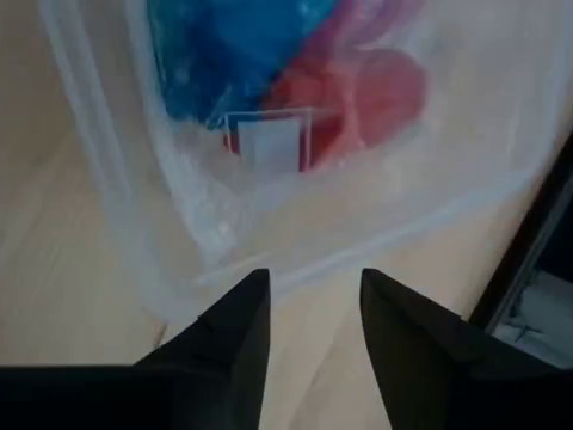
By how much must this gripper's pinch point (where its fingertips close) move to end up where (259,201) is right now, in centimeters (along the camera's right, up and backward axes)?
(-2.3, 2.6, -9.2)

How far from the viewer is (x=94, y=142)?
152 mm

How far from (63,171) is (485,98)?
0.280 m

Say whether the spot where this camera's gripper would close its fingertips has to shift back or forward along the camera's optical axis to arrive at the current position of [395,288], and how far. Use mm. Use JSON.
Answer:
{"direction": "back", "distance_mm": 20}

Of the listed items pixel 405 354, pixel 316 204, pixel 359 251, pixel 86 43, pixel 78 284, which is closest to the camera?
pixel 405 354

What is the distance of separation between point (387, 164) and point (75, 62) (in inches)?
7.01

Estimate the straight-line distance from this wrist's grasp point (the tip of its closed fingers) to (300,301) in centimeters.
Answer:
13.1

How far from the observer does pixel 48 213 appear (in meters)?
0.150

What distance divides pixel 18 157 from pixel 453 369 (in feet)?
0.507

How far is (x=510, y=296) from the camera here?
14.74 inches

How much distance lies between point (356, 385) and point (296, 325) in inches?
3.66

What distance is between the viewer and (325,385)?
274mm

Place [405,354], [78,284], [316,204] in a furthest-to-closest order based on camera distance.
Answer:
[316,204] → [78,284] → [405,354]

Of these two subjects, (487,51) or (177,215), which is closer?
(177,215)

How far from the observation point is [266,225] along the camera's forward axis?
0.207 meters

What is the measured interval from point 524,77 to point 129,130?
300mm

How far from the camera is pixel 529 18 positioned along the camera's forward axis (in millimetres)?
287

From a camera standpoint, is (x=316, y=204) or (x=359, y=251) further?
(x=359, y=251)

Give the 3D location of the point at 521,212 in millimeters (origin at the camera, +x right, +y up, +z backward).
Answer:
(212, 3, -352)

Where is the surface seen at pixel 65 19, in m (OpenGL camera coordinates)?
(-0.081, 0.071, -0.139)

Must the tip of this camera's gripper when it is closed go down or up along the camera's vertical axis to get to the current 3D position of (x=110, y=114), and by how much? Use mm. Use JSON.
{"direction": "up", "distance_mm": 59}

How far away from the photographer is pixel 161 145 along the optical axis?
0.544 ft

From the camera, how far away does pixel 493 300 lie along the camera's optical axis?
1.214ft

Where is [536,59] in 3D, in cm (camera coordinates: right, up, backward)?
(19.7, 12.3, -30.6)

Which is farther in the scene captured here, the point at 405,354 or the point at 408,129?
the point at 408,129

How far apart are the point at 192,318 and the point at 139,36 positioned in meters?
0.134

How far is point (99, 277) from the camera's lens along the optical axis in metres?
0.168
